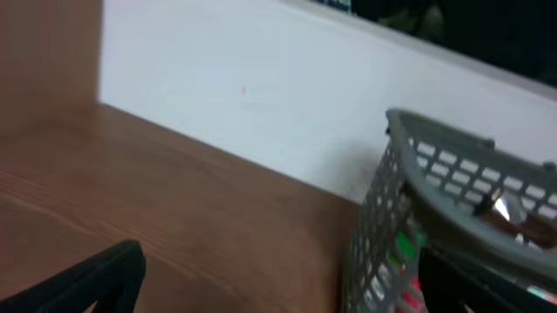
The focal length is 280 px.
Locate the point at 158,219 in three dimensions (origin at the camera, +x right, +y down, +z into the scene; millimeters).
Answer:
(-203, 105, 471)

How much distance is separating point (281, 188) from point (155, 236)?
298 mm

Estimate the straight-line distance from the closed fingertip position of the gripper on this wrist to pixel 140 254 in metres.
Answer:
0.05

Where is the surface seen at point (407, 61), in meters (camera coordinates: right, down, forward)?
(0.248, -0.187, 0.549)

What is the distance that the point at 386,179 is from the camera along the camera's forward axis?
1.188 ft

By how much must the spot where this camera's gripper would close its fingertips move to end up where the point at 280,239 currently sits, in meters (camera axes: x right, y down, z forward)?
(0.001, 0.118, 0.423)

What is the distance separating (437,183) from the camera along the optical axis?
0.47 metres

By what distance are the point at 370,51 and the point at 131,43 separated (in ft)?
1.74

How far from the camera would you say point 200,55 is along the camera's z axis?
0.62m

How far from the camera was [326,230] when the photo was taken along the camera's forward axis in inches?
22.66

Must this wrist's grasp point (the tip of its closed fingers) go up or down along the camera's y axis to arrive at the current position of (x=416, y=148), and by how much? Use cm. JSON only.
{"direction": "up", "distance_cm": 4.8}

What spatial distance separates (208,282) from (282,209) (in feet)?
0.75

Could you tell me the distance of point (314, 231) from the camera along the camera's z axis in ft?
1.84

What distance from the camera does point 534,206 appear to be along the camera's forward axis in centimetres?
45.1

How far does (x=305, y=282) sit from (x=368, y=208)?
15.9cm

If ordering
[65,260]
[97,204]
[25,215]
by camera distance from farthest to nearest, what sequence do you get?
[97,204] → [25,215] → [65,260]

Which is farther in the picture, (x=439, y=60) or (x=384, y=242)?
(x=439, y=60)

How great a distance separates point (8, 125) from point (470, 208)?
84.3 centimetres

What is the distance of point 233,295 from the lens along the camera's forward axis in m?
0.40

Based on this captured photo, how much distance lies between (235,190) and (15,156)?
39.2cm

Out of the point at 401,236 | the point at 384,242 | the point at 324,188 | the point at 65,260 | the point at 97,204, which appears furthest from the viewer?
the point at 324,188

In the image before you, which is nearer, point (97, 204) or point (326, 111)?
point (97, 204)

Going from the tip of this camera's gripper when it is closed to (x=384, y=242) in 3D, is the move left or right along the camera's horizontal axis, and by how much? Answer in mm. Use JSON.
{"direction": "right", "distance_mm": 112}

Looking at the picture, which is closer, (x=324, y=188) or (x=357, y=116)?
(x=357, y=116)

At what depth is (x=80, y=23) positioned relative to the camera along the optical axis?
1.901ft

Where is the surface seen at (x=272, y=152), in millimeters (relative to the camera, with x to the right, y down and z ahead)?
(-19, -11, 693)

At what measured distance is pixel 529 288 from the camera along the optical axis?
216 millimetres
